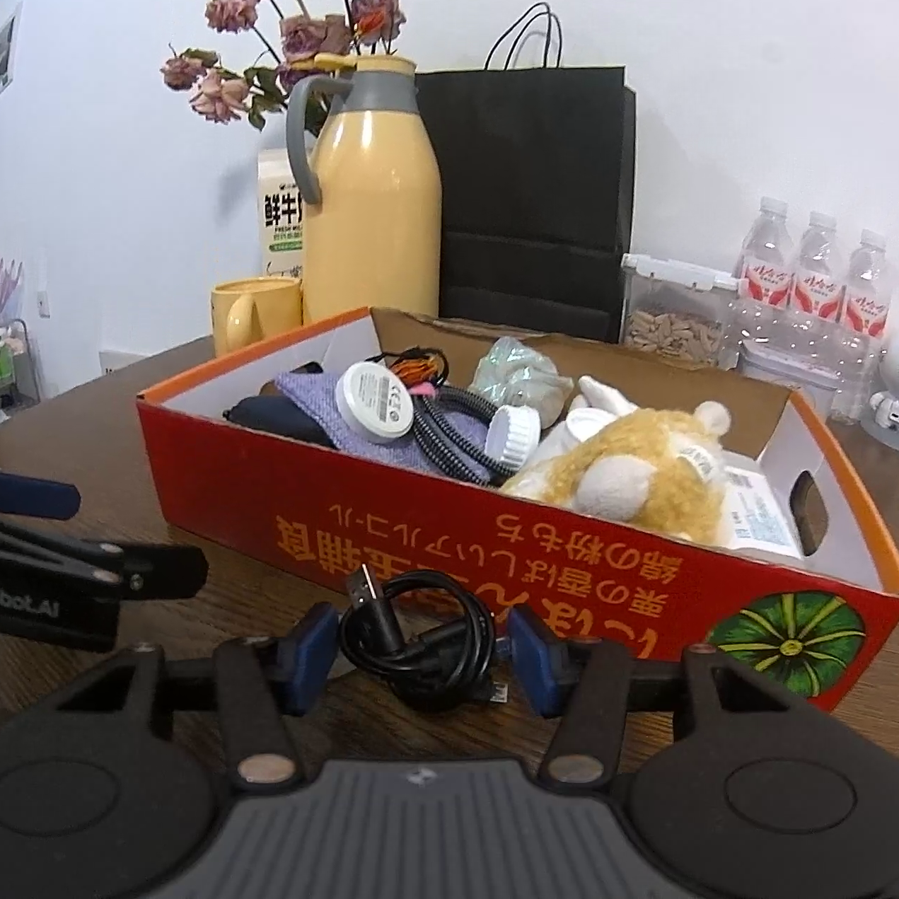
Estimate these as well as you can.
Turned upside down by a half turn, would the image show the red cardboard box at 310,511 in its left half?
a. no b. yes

a

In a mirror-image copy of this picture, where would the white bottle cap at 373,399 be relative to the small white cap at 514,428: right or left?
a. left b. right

b

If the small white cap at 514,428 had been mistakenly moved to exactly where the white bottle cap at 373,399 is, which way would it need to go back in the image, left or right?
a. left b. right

b

